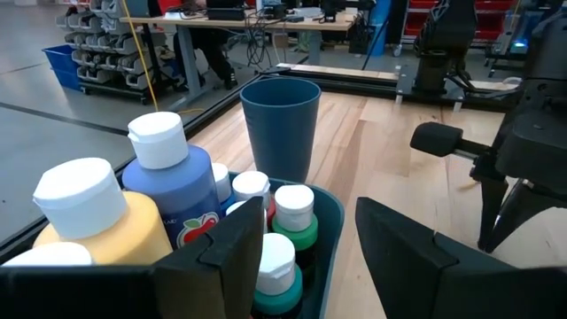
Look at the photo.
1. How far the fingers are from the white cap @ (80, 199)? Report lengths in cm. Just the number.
8.6
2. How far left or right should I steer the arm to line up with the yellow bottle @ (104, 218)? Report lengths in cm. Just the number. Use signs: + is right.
-8.3
